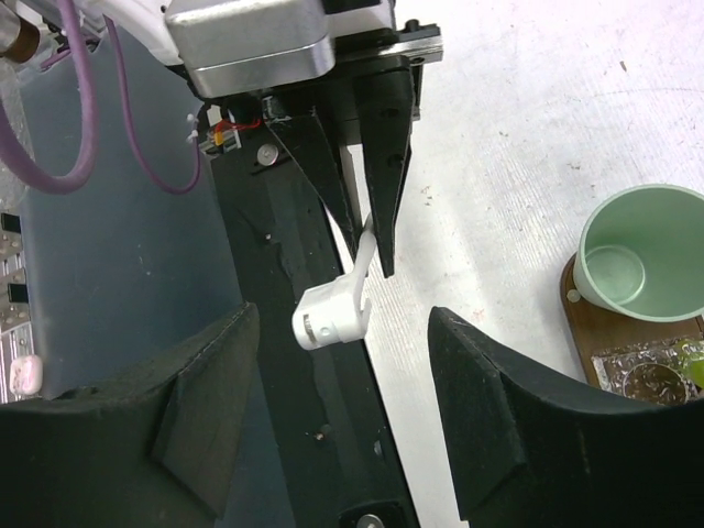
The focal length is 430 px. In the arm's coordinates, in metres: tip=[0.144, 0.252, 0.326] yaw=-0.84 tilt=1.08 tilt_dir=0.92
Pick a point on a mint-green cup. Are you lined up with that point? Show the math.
Mint-green cup: at (639, 264)
Where the gripper would land if lowered vertically: (341, 317)
Offset right in the image ≈ 0.173 m
Offset up in the image ≈ 0.058 m
Image right, in the arm's axes = (cos(yaw), sin(yaw)) = (cos(-0.84), sin(-0.84)) = (0.667, -0.745)
Image up, in the arm's axes = (-sin(yaw), cos(yaw)) = (0.745, 0.667)
Move = offset right * image right + offset up * image up = 0.173 * (0.667, -0.745) + 0.058 * (0.745, 0.667) = (0.159, -0.090) m
New position = tip + move = (0.144, 0.252) + (0.159, -0.090) = (0.303, 0.162) m
Length of the move = sqrt(0.159^2 + (-0.090)^2) = 0.183 m
Lined up (within 0.02 m)? 0.183 >= 0.02, so no
